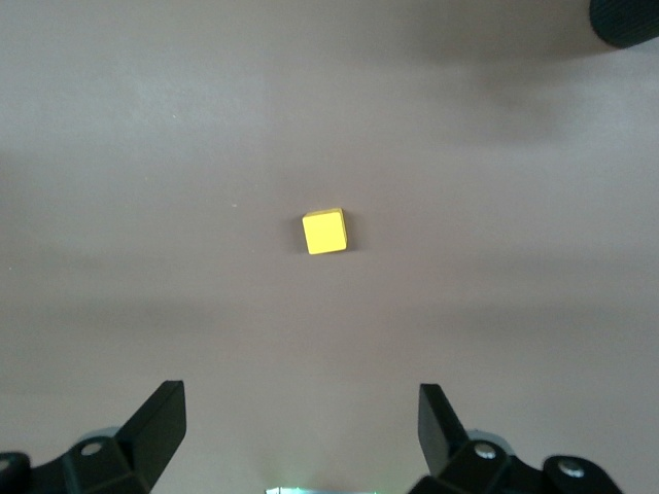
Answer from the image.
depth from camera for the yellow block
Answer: 51.7 cm
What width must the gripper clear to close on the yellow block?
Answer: 5.1 cm
